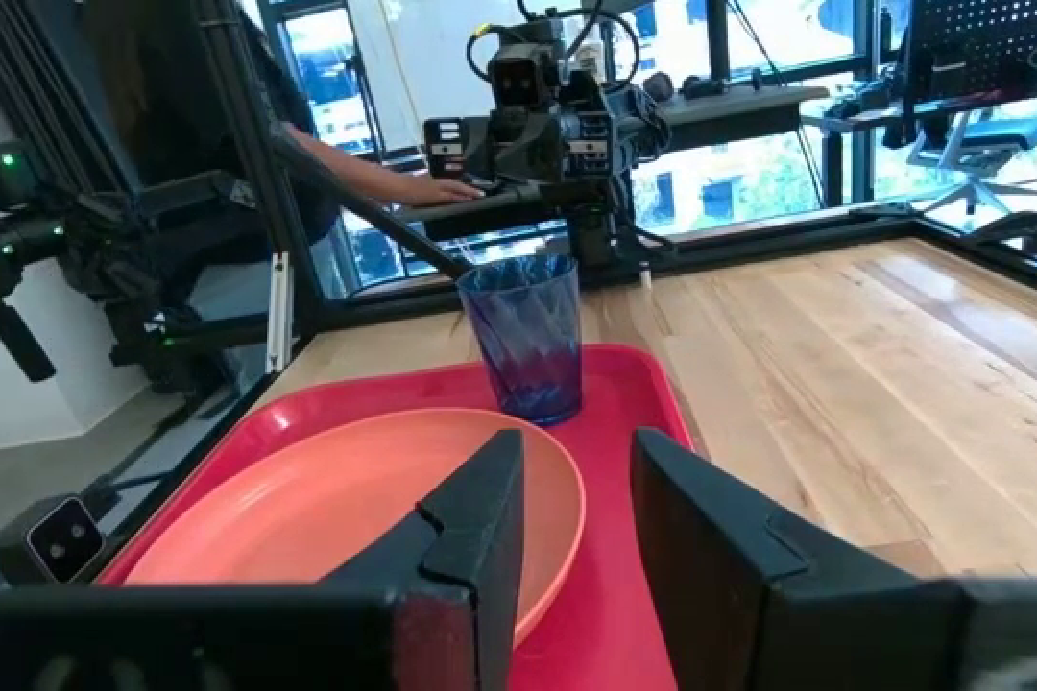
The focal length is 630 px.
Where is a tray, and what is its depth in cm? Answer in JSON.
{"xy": [596, 649], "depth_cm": 28.4}
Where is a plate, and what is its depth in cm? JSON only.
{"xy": [292, 517], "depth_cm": 41.2}
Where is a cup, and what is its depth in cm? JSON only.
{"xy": [519, 290], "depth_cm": 42.3}
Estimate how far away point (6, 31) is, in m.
2.199
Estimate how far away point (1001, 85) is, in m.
2.078
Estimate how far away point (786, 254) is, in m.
0.736
